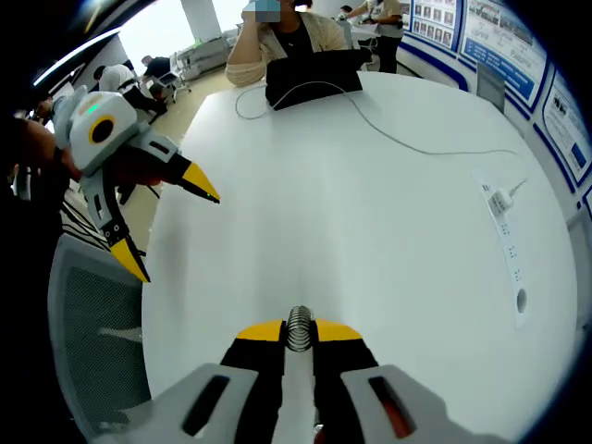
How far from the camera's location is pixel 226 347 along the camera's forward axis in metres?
0.18

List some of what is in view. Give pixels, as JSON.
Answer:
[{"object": "small coiled wire spring", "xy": [298, 328]}]

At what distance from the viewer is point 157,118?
2.12 meters

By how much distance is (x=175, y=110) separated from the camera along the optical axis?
2.08 meters

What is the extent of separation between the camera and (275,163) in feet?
0.93

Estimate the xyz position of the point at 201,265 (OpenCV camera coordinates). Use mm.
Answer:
(-127, 48, 225)

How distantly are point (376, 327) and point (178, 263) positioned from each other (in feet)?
0.86

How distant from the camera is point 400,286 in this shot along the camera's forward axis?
19.0cm

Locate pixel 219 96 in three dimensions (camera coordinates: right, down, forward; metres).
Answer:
(-0.238, -0.393, 0.444)

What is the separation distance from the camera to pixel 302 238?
0.23m

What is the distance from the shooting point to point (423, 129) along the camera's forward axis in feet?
0.97

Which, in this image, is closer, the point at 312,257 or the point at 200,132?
the point at 312,257

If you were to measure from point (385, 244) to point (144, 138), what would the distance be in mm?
289

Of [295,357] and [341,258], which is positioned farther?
[341,258]

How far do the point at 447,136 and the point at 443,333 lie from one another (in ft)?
1.21

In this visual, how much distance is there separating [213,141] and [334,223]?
294 millimetres

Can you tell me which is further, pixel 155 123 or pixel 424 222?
pixel 155 123

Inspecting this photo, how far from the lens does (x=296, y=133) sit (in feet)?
1.02
